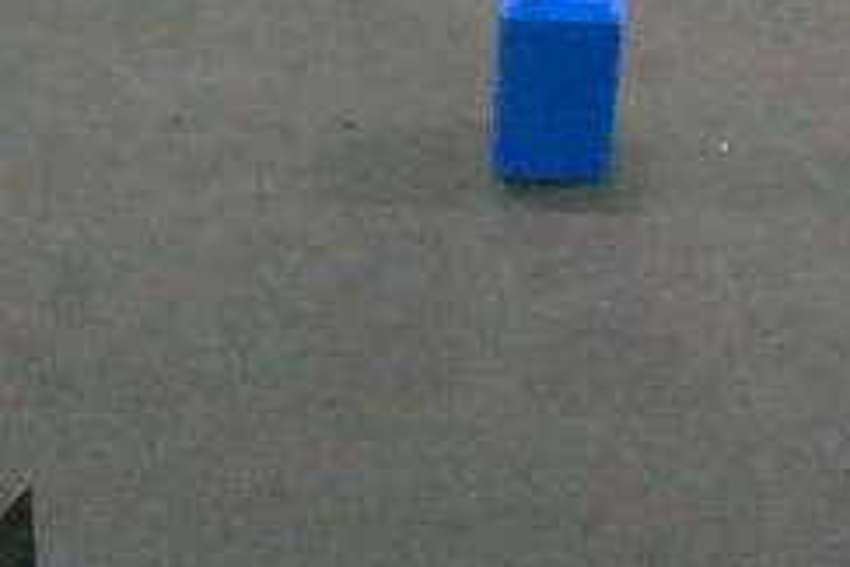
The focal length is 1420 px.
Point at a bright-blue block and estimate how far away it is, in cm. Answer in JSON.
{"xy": [550, 106], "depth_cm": 53.2}
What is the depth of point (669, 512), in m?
0.400
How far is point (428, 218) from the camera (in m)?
0.522
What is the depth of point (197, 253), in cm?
49.7
